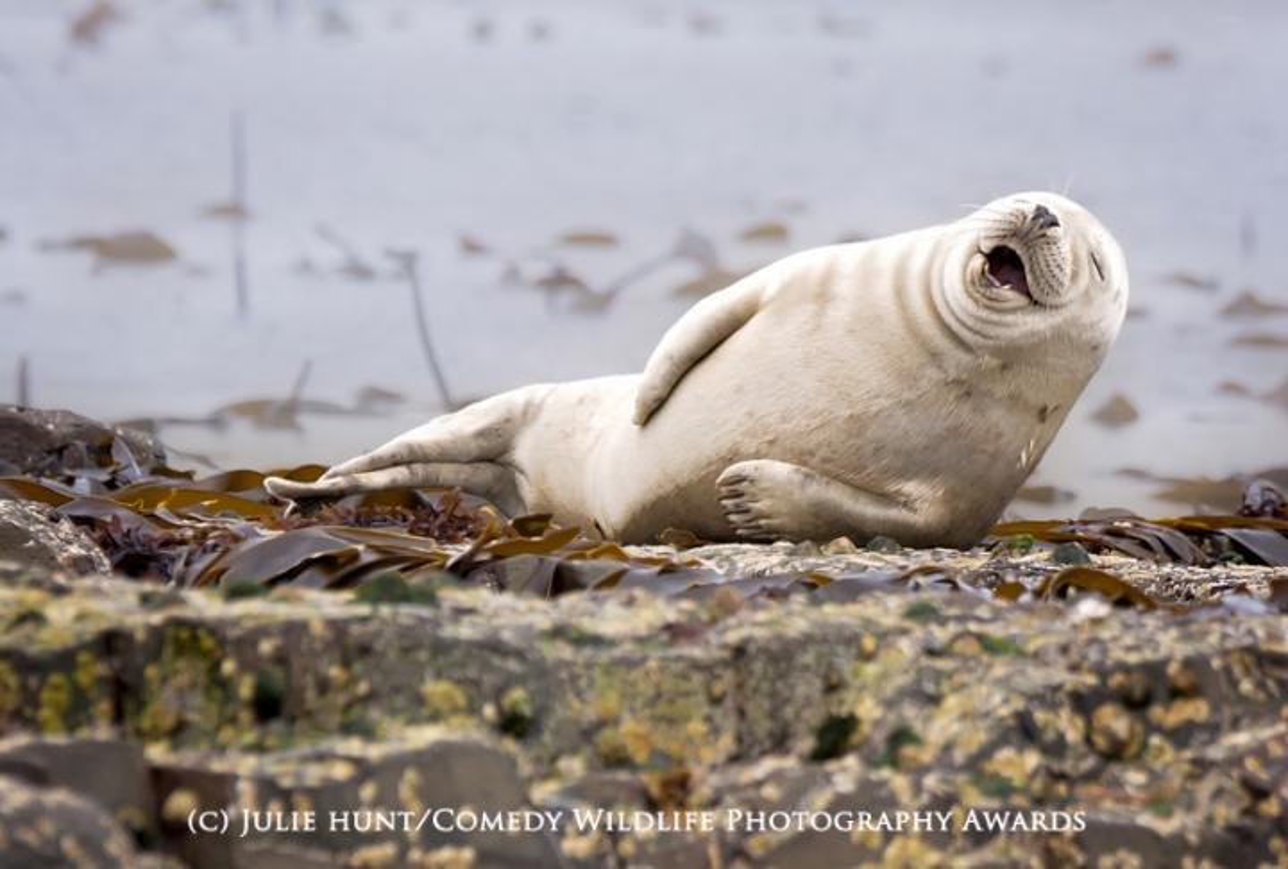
Q: How far away does the seal at (809, 394) sit from the point where this was shot?
(A) 1.68m (B) 1.17m (C) 2.40m
A: C
Q: Tell me the distance from the viewpoint to the spot at (276, 721).
(A) 1.42m (B) 0.76m
A: A
Q: Is the spot at (832, 506) nearer to the camera than the spot at (240, 655), or the other way round?
(A) the spot at (832, 506) (B) the spot at (240, 655)
A: B
Q: How far are the spot at (832, 506) and the seal at (809, 394) from each other?
(A) 0.04m (B) 0.07m (C) 0.30m (D) 0.15m
A: D
Q: Give the depth of the spot at (875, 696) relative to the camera.
(A) 1.47m (B) 0.88m
A: A
Q: Find the distance between the spot at (875, 696) and the spot at (276, 721).
(A) 0.15m (B) 0.45m (C) 0.22m (D) 0.31m
A: B
